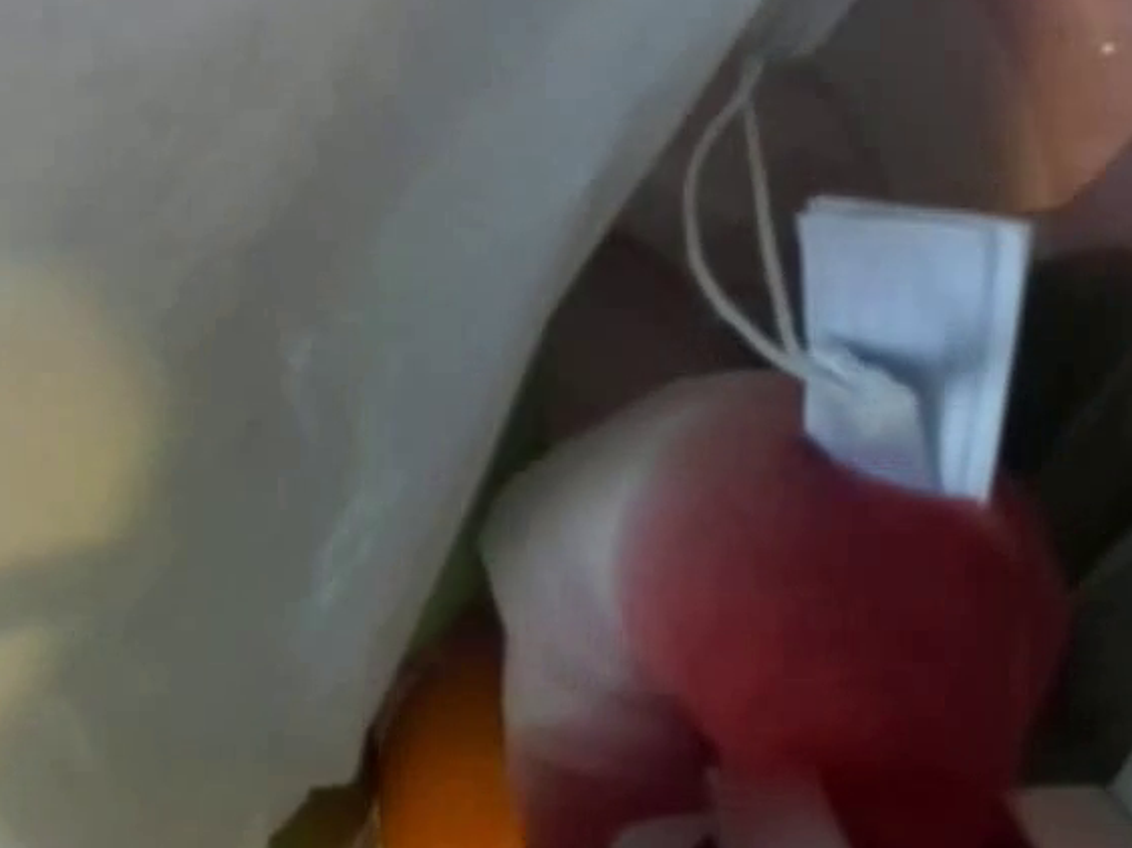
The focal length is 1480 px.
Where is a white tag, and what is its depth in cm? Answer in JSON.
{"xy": [911, 272], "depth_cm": 12.6}
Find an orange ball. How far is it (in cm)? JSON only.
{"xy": [464, 710], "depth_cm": 18.7}
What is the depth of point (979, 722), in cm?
13.0
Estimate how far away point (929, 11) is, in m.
0.191
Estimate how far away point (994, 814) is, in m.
0.131
